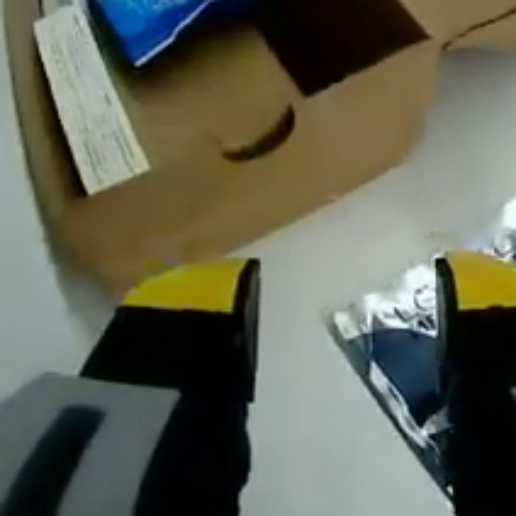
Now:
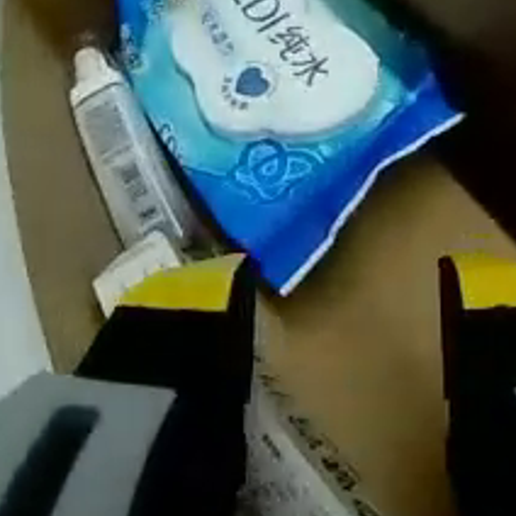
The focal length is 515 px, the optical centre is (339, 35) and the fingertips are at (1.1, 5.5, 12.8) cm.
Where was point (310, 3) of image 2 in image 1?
out of view
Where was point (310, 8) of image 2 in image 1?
out of view
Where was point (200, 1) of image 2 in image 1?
out of view
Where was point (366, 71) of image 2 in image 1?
out of view
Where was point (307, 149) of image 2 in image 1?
out of view
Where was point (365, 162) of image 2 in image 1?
[201, 0]
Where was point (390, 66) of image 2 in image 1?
out of view
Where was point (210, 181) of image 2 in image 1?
[110, 4]
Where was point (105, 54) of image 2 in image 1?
out of view
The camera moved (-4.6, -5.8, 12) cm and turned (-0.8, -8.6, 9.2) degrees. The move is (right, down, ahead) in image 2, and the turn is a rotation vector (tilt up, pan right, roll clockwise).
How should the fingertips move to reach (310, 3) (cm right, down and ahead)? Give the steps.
In image 1: out of view, so can't triangulate
Depth by eye: about 23.4 cm
Right of the camera = (x - centre x) * depth / focal length = (310 - 339) * 23.4 / 515 = -1.3 cm
Down from the camera = (y - centre y) * depth / focal length = (3 - 35) * 23.4 / 515 = -1.5 cm
From the fingertips = (right, down, depth) - fingertips = (-1.3, -1.5, 23.4) - (1.1, 5.5, 12.8) = (-2.4, -7.0, 10.6) cm
Between the fingers? no
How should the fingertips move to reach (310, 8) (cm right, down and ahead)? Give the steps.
In image 1: out of view, so can't triangulate
Depth by eye: about 23.2 cm
Right of the camera = (x - centre x) * depth / focal length = (310 - 339) * 23.2 / 515 = -1.3 cm
Down from the camera = (y - centre y) * depth / focal length = (8 - 35) * 23.2 / 515 = -1.2 cm
From the fingertips = (right, down, depth) - fingertips = (-1.3, -1.2, 23.2) - (1.1, 5.5, 12.8) = (-2.4, -6.7, 10.4) cm
Between the fingers? no
